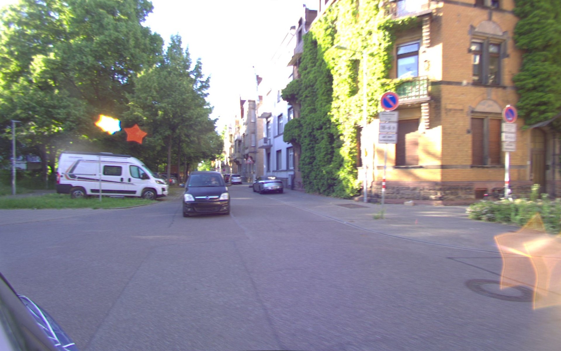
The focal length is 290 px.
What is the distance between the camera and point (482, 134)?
42.8 ft

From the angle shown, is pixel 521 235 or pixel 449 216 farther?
pixel 449 216

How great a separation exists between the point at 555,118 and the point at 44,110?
28.8m

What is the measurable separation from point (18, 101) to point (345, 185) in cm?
2062

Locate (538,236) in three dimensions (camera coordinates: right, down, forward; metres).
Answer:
(6.06, 1.38, 6.72)

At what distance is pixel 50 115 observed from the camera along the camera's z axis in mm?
19354

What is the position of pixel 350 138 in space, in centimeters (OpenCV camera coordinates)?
(400, -187, 1565)

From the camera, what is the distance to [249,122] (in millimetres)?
43526

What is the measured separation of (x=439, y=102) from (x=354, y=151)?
458cm

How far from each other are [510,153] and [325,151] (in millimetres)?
9048

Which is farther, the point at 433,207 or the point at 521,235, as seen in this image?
the point at 433,207

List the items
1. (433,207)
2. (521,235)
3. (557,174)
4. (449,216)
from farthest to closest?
(557,174) → (433,207) → (449,216) → (521,235)

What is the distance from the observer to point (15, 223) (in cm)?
884

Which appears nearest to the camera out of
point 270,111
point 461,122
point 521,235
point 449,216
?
point 521,235

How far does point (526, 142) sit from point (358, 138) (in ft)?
24.5

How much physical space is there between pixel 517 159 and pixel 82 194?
21381 mm

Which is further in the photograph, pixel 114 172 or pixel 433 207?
pixel 114 172

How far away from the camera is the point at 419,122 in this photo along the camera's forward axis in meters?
12.8

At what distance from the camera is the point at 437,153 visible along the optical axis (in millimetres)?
12392

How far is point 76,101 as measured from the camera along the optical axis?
19.7 m

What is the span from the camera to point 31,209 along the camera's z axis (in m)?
11.7

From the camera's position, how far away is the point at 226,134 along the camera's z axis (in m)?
75.9

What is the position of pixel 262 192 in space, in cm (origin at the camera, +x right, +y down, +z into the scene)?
(-100, 125, 2138)
